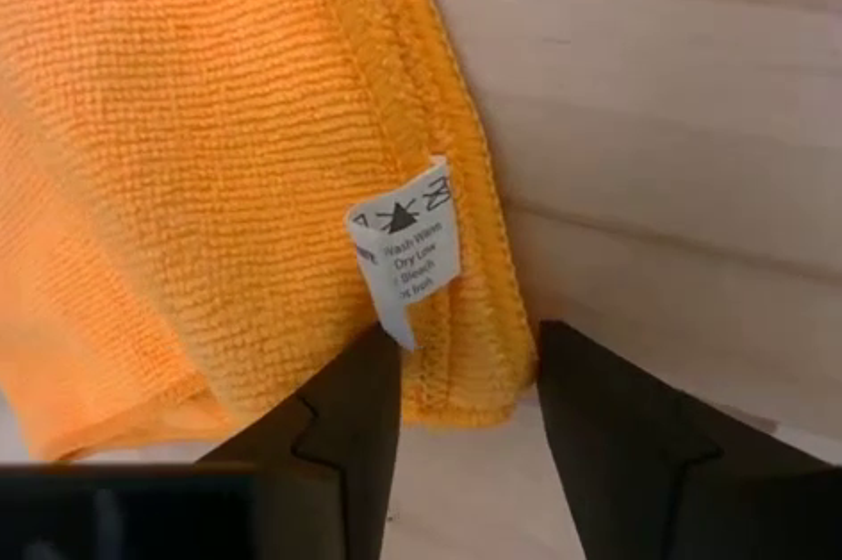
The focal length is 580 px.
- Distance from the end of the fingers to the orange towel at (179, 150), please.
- 6.7 cm.
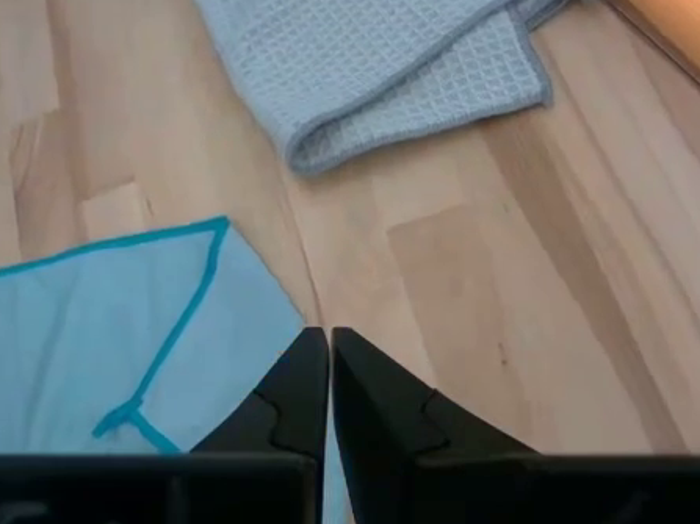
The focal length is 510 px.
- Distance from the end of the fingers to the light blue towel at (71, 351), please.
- 24.7 cm.
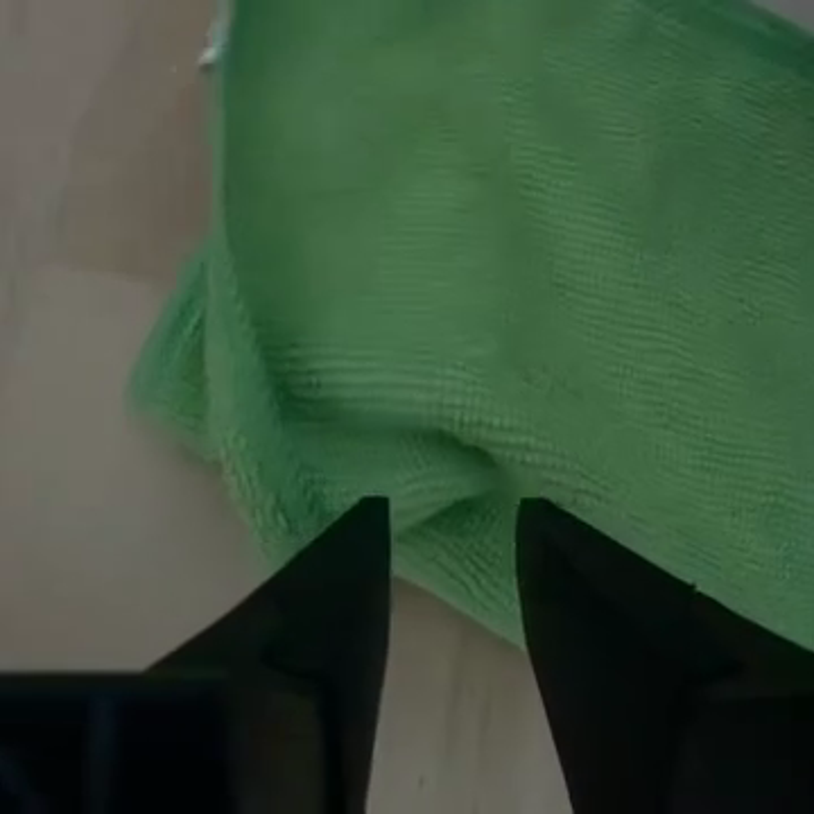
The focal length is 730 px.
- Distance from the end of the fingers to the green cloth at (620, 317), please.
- 6.8 cm.
